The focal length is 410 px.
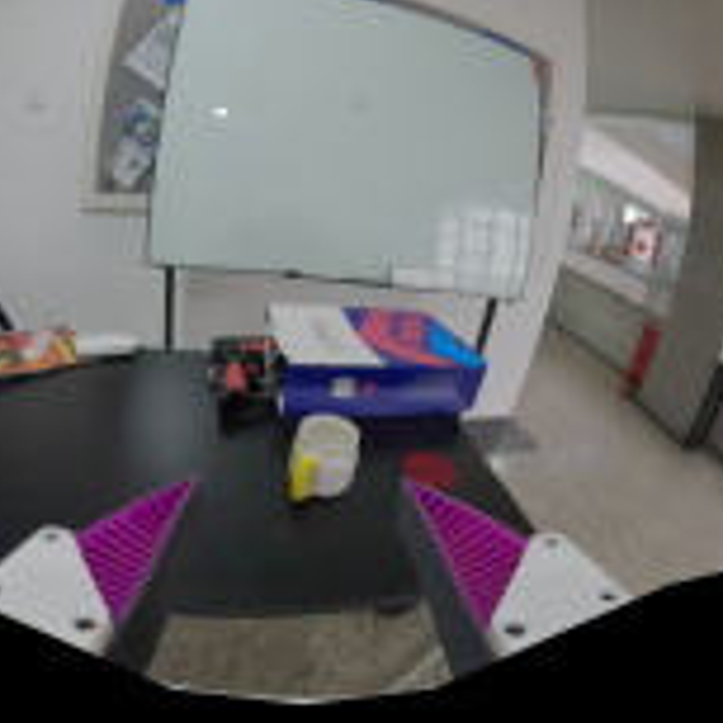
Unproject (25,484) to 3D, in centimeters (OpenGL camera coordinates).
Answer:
(-43.0, -17.6, -39.0)

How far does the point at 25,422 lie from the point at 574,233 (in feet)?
17.190

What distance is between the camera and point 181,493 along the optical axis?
136mm

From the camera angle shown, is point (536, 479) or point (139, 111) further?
point (536, 479)

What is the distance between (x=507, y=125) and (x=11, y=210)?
74.22 inches

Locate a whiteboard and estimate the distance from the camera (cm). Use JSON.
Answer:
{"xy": [342, 144], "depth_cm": 102.7}

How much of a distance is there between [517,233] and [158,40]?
144.2 cm

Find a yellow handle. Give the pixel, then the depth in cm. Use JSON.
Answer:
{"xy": [300, 479], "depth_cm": 49.5}

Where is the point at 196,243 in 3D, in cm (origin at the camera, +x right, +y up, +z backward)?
(-43.7, 31.4, -100.9)

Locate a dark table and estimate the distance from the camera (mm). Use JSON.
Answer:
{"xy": [106, 441], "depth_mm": 521}

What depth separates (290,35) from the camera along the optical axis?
2.852ft

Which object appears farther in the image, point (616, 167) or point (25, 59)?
point (616, 167)

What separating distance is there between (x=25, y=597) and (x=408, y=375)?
2.367ft

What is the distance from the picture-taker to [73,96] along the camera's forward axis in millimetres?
994

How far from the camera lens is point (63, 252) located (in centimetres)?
126.2

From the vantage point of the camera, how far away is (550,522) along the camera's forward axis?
1.666 metres

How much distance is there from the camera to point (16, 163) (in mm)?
1024

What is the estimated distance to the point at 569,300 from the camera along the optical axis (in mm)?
4544

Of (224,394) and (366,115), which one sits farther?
(366,115)

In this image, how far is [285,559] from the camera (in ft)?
1.432
